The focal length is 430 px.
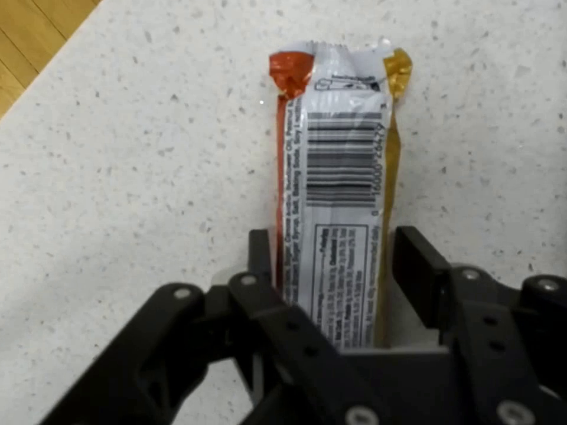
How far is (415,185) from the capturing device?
16.8 cm

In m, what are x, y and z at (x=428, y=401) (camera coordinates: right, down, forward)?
(0.027, 0.035, 0.083)

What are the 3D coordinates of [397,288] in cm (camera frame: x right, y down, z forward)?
(4.6, 3.1, 17.9)

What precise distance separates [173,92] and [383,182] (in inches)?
3.55

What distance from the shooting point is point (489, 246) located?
0.170m

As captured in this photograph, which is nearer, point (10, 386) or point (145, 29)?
point (145, 29)

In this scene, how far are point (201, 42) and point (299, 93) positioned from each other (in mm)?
49

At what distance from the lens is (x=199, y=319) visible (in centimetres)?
11.2

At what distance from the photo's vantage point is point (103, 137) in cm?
18.0

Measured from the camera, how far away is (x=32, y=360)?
8.44 inches

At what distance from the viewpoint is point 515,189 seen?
0.538 feet

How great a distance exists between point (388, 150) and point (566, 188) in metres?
0.069

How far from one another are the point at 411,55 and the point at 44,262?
0.604ft

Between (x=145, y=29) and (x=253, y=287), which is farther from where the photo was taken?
(x=145, y=29)

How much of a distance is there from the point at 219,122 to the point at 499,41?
0.104m

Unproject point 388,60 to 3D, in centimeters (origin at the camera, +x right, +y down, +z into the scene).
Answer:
(3.4, -5.0, 14.3)

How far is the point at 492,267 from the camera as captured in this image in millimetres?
172

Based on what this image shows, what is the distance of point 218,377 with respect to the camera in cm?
20.1

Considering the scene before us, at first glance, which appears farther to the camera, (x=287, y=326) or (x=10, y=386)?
(x=10, y=386)

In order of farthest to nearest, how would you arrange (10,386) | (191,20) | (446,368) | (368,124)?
(10,386) → (191,20) → (368,124) → (446,368)

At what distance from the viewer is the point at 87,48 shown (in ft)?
0.562

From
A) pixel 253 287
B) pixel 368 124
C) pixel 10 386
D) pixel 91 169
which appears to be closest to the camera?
pixel 253 287

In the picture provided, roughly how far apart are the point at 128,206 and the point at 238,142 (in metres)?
0.058
